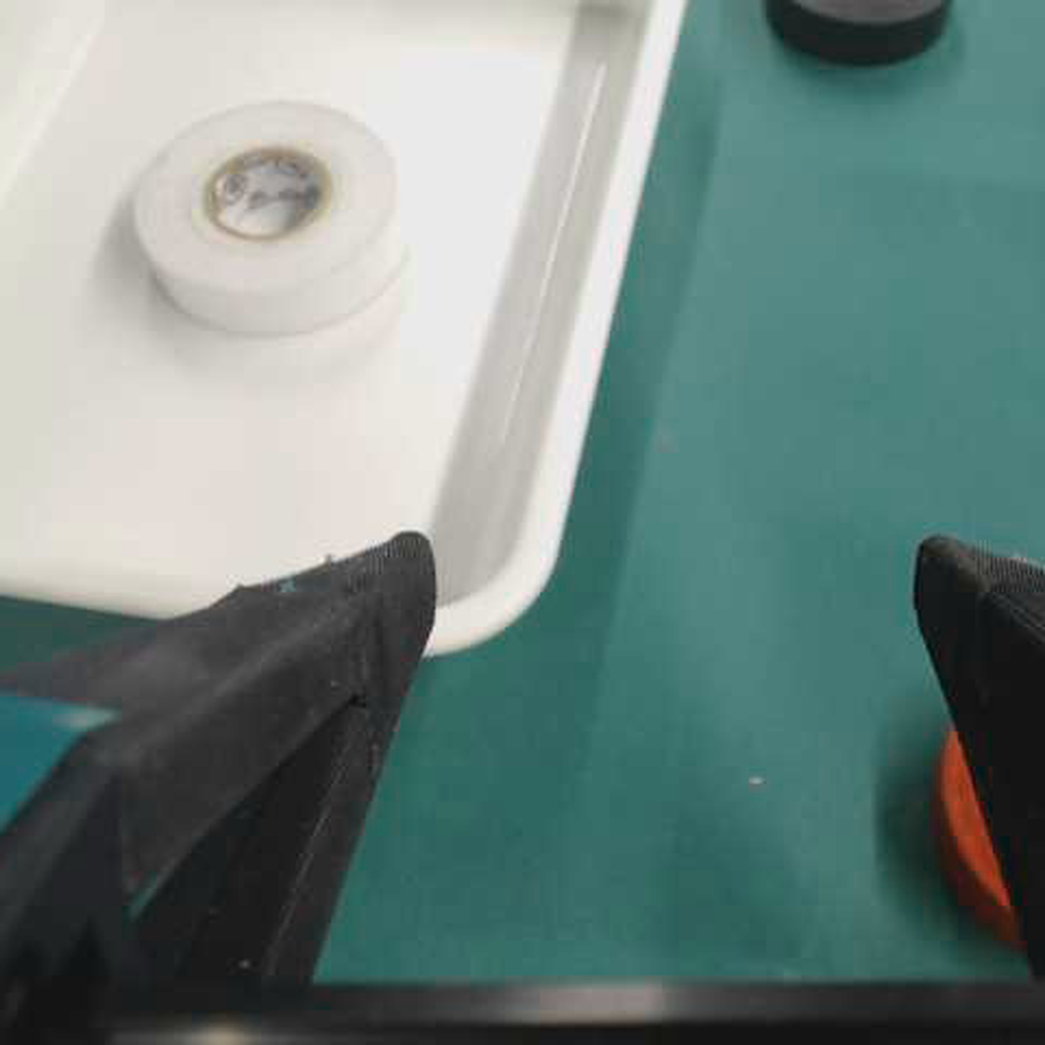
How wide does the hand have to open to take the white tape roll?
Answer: 7.3 cm
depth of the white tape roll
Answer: 41.2 cm
